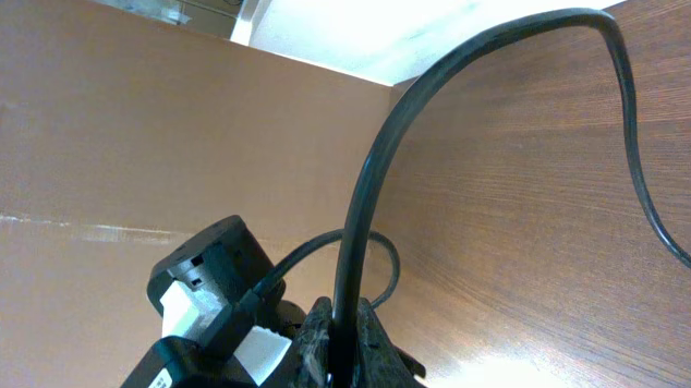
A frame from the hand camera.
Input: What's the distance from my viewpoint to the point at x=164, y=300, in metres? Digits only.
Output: 0.208
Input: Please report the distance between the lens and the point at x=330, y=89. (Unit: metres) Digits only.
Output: 0.827
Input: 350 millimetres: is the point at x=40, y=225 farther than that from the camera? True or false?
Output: True
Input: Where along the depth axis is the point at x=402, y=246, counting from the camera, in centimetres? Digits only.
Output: 74.8
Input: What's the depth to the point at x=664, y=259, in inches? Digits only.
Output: 13.9
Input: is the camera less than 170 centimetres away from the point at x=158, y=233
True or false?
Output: True
